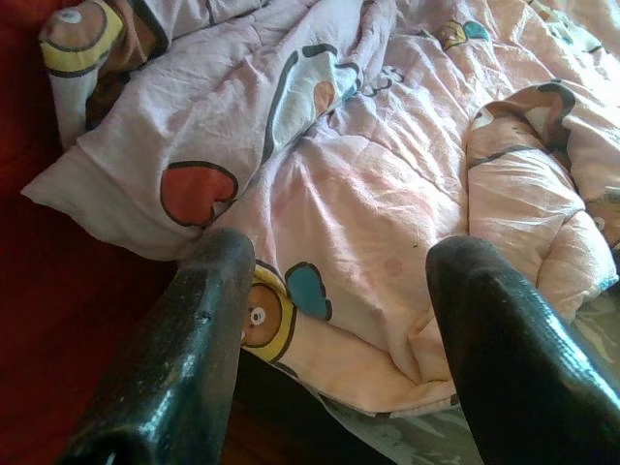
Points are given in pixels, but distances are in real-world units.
point (381,401) → point (309,15) length: 35 cm.
Euclidean point (416,367)–point (281,361): 10 cm.
camera range to point (64,189): 27 cm.
distance from point (390,192) to point (536,119): 21 cm.
farther from viewpoint point (390,192) vs point (416,367): Point (390,192).
depth of point (309,15): 37 cm.
range to point (281,361): 31 cm.
